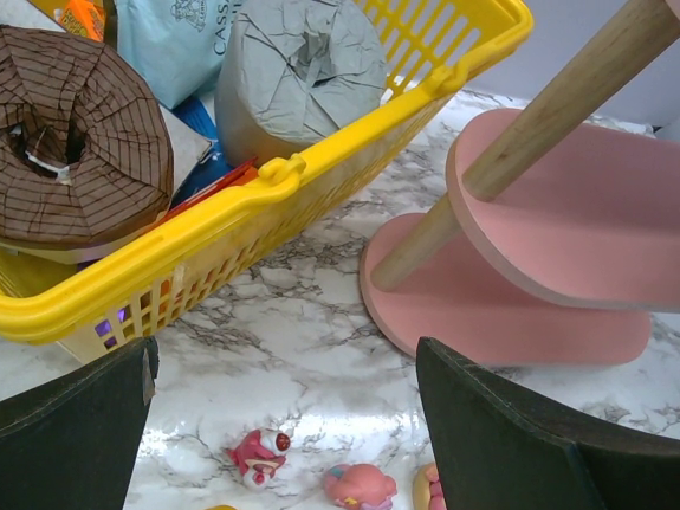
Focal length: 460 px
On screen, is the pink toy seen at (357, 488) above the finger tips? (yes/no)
no
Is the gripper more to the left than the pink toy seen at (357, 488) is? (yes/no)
yes
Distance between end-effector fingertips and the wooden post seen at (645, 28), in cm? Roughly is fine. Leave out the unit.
23
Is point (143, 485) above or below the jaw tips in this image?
below
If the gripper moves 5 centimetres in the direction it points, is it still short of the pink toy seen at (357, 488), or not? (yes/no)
no
